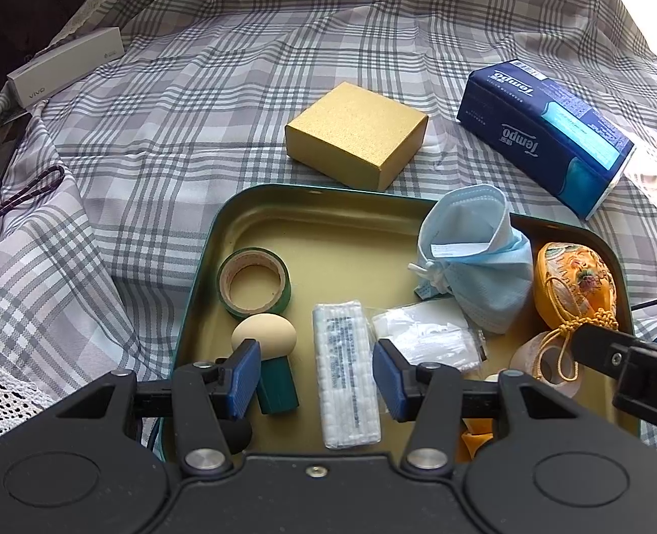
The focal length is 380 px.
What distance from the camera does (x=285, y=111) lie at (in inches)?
13.37

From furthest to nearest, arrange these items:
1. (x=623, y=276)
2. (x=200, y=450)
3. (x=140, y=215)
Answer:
(x=140, y=215) → (x=623, y=276) → (x=200, y=450)

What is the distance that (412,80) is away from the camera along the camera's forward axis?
0.377m

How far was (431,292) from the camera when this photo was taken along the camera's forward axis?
0.237 meters

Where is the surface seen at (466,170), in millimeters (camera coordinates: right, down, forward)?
(119, -83, 302)

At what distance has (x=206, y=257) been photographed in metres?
0.232

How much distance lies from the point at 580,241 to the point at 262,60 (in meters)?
0.376

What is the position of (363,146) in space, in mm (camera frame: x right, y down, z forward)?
(26, -88, 265)

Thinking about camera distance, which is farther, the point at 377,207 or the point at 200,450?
the point at 377,207

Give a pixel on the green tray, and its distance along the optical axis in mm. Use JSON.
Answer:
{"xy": [233, 206], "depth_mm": 253}

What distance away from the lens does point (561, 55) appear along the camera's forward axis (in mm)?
466

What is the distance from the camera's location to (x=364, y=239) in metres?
0.267

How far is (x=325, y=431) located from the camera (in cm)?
17.0

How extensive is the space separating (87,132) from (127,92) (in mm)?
80

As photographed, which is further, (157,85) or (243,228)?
(157,85)

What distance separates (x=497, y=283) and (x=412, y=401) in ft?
0.489

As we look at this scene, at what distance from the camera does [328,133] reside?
27.1cm

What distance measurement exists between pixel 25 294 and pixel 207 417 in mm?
174
